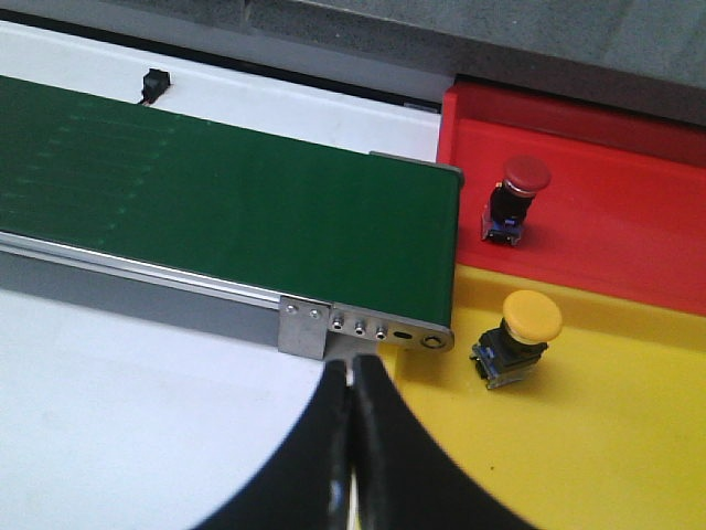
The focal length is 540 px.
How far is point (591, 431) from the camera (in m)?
0.380
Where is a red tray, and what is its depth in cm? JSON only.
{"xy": [616, 226], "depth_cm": 51.2}
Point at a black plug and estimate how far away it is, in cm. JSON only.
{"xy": [156, 83], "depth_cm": 55.7}
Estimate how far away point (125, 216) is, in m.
0.367
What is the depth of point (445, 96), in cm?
56.7
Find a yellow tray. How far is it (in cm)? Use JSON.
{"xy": [591, 442], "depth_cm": 37.5}
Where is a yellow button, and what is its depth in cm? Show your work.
Pixel: (531, 314)
Opposite edges: (503, 316), (560, 316)
Size in the image = 560 − 503 = 57 px
Actual size ≈ 3.6 cm
Depth = focal length × actual size / size in the image = 540 × 3.6 / 57 = 34.1 cm
